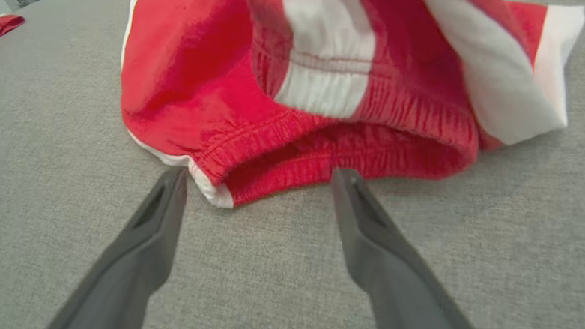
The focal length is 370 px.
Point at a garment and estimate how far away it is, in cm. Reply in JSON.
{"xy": [347, 54], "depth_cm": 10.4}
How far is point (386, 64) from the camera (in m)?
0.11
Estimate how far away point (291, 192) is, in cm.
18.7
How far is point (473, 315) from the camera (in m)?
0.14
